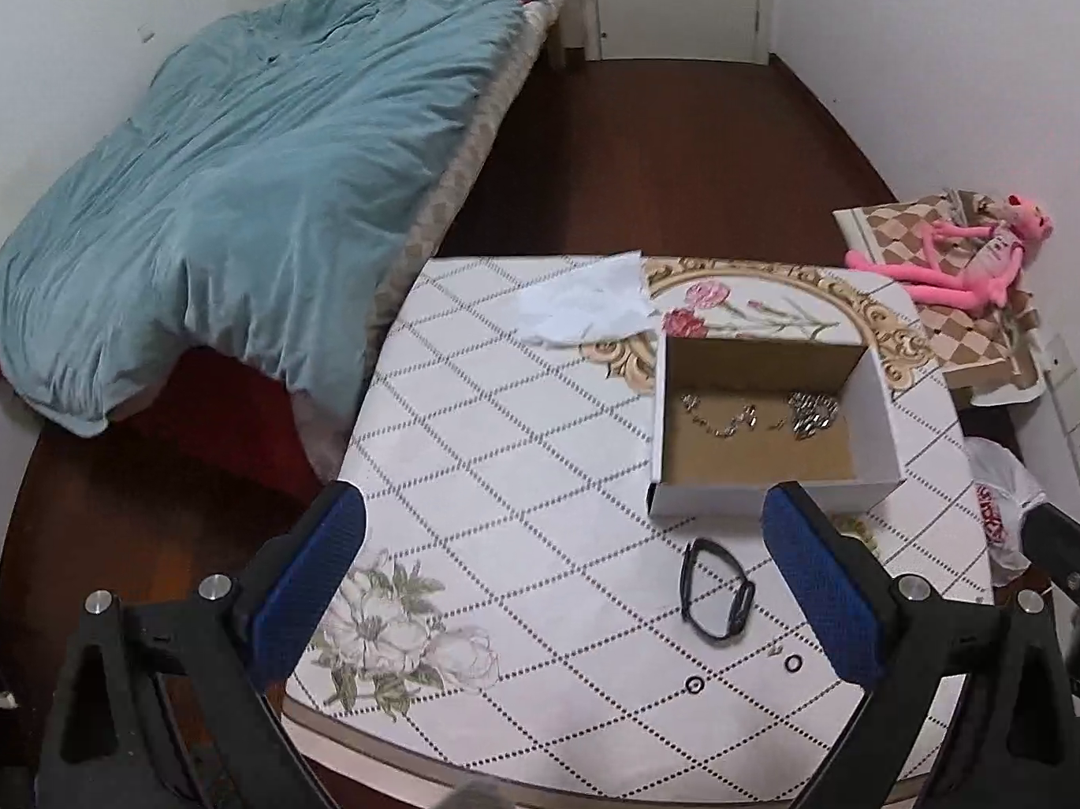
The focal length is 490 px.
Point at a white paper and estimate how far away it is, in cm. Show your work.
Pixel: (598, 301)
Edges: (516, 320), (646, 290)
Apparent span = √((646 - 516)² + (320 - 290)²) = 133 px
Actual span ≈ 13.2 cm
Depth = focal length × actual span / apparent span = 490 × 13.2 / 133 = 48.6 cm
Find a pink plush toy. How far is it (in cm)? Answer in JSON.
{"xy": [971, 290], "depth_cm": 69.0}
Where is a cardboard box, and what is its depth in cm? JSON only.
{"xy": [848, 468], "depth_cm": 34.1}
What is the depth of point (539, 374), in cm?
43.5
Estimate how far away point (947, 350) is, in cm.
65.5
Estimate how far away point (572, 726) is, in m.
0.25
